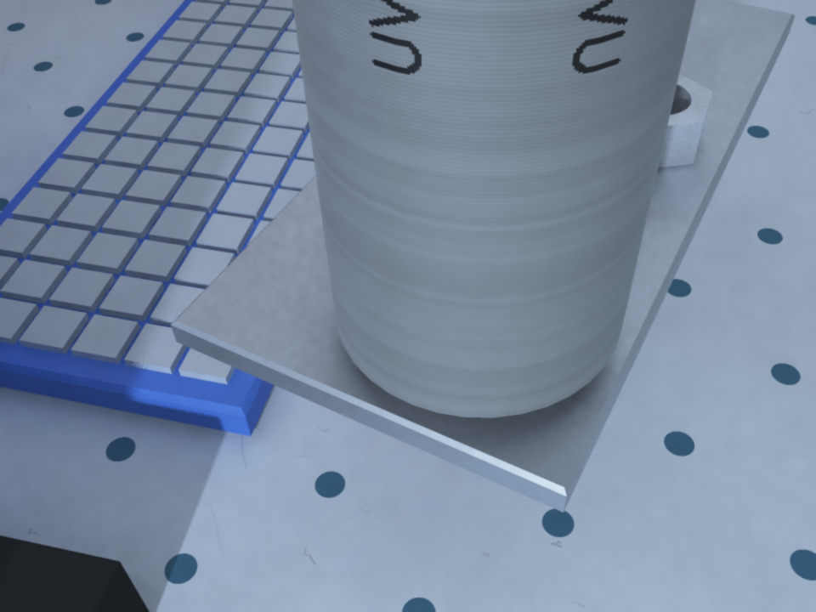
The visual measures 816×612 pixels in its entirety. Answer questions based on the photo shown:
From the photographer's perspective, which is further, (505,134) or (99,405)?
(99,405)

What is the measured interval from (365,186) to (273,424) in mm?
156

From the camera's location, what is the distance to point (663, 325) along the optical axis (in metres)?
0.300

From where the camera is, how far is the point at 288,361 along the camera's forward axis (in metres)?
0.187

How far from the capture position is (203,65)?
39.8 cm

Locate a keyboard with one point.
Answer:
(156, 218)

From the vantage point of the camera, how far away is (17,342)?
28.6cm

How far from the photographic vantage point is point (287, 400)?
28.3 centimetres

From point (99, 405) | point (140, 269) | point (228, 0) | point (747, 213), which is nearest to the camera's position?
point (99, 405)

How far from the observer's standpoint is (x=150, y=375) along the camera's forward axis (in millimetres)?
274

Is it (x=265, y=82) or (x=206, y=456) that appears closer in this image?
(x=206, y=456)

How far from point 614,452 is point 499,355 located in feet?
0.415

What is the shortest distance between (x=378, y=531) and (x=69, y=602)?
8.6 cm

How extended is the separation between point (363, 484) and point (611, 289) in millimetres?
130

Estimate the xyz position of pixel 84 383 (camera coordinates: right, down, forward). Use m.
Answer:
(-0.103, 0.025, 0.275)

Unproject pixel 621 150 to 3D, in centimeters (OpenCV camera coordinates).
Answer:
(3.2, -2.3, 12.9)

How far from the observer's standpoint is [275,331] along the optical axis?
0.633ft

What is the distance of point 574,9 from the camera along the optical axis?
107mm
